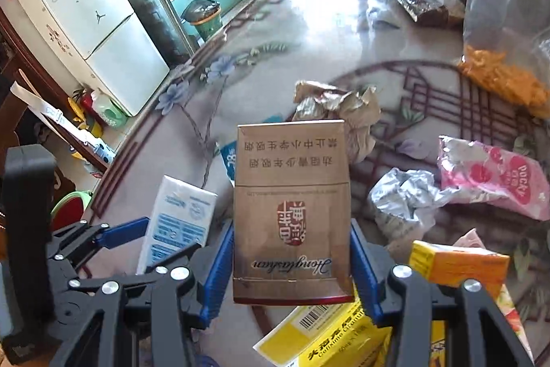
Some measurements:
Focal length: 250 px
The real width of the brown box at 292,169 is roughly 0.052 m.
